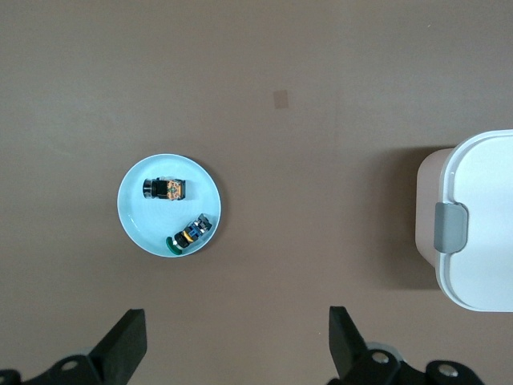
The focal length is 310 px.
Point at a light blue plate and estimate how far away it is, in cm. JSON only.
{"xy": [150, 220], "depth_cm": 56.6}
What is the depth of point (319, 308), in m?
0.58
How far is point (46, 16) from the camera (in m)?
0.53
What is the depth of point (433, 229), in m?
0.41
